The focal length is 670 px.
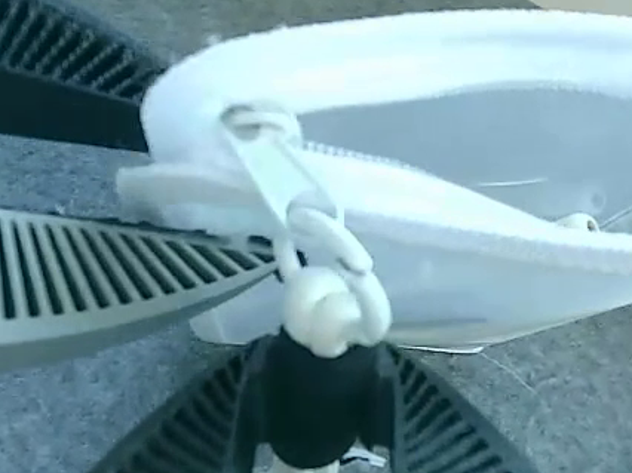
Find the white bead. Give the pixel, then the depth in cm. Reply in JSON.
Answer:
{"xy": [321, 303], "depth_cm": 10.6}

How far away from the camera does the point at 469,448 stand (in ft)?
0.306

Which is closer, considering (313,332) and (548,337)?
(313,332)

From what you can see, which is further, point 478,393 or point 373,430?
point 478,393

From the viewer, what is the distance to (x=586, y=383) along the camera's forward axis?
0.293 metres

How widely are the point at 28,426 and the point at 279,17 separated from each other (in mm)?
302

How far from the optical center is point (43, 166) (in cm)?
34.7

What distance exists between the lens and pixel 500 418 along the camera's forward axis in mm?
280

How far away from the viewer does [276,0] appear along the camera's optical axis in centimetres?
46.7

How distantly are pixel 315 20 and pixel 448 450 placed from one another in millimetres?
404

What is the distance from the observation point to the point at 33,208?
0.330 metres

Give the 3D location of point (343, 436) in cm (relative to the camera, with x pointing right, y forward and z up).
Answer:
(0.5, 11.5, -3.4)

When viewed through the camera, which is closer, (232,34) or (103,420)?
(103,420)

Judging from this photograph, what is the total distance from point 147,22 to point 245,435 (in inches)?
15.02

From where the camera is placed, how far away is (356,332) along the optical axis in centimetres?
10.8

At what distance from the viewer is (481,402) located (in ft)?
0.930

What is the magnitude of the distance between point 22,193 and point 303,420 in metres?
0.267

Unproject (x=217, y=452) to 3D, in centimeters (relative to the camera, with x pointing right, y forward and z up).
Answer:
(-1.4, 9.5, -3.0)
